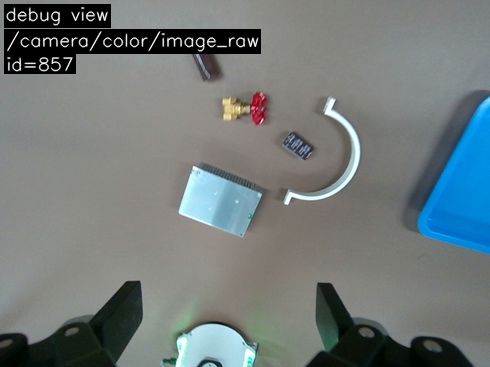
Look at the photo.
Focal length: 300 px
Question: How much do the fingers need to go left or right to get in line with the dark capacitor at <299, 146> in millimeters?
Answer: right by 97

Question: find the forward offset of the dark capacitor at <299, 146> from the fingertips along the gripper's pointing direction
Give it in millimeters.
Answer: 344

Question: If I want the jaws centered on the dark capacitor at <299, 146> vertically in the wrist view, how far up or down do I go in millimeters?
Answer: up by 100

